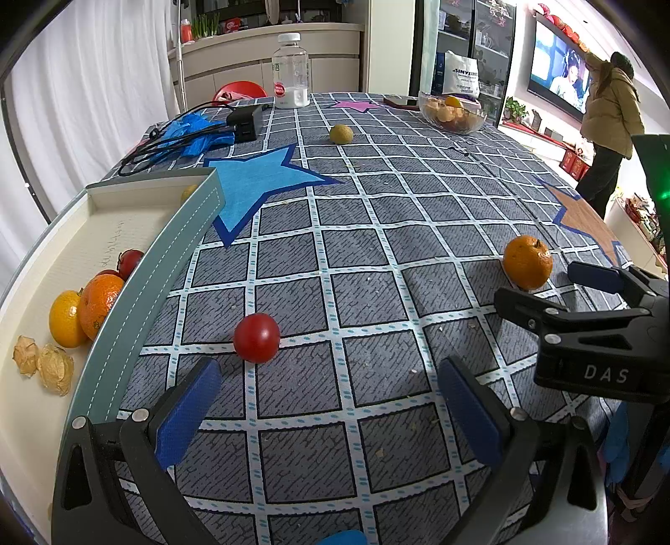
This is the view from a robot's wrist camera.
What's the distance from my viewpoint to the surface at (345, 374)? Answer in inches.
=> 4.3 in
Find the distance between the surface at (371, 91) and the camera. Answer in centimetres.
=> 114.9 cm
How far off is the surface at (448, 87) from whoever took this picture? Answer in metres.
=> 1.154 m
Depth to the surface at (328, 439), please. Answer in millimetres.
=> 92 mm
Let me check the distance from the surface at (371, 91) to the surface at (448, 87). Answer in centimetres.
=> 55.0 cm
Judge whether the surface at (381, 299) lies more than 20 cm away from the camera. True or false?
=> false
